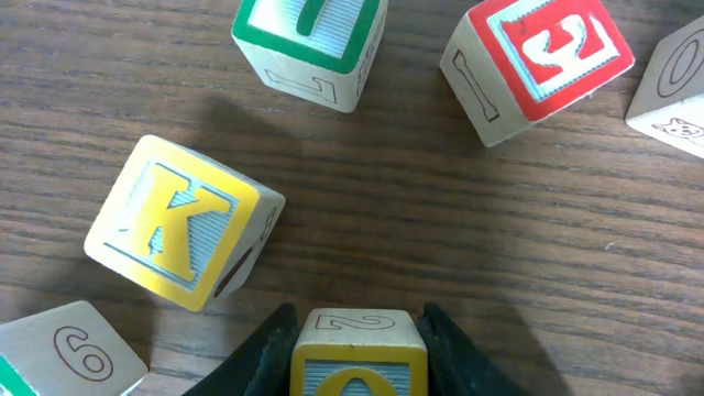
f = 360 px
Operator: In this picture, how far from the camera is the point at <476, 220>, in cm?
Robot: roughly 10.8 centimeters
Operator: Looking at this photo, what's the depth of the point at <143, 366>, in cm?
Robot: roughly 10.4 centimeters
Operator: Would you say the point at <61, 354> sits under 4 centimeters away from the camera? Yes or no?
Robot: no
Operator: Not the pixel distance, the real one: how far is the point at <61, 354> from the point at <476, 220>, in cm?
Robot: roughly 11.5 centimeters
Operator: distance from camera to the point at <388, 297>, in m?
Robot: roughly 0.107 meters
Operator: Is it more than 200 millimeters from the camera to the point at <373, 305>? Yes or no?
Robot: no
